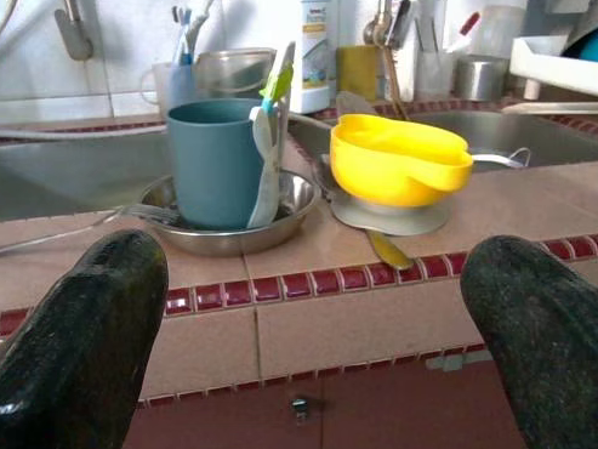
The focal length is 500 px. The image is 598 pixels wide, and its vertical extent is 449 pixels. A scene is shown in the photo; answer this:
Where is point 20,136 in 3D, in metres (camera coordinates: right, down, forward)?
(-0.398, -0.125, 0.672)

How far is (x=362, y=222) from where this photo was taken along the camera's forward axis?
38.2 centimetres

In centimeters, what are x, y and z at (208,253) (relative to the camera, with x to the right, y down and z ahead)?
(-6.5, 2.0, 34.2)

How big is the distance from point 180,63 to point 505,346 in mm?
703

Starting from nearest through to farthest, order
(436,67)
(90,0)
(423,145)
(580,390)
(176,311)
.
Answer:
(580,390) → (176,311) → (423,145) → (90,0) → (436,67)

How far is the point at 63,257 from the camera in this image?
13.92 inches

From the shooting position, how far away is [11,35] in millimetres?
689

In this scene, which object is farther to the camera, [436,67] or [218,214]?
[436,67]

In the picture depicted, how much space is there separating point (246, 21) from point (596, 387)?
794 millimetres

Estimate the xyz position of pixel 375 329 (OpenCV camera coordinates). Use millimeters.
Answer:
(53, 74, 346)

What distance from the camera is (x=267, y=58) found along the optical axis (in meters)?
0.717

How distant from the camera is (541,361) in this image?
76 millimetres

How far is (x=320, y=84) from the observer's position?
755mm

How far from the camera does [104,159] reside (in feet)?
2.317

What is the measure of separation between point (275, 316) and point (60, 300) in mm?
259

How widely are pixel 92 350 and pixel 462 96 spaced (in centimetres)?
88.4

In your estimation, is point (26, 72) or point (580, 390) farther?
point (26, 72)

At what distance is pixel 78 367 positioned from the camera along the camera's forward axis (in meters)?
0.060

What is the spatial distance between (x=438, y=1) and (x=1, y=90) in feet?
2.364

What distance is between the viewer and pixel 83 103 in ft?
2.469

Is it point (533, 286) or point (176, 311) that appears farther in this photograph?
point (176, 311)

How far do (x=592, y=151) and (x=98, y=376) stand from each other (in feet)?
2.427

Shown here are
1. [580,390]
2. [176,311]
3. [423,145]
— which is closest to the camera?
[580,390]
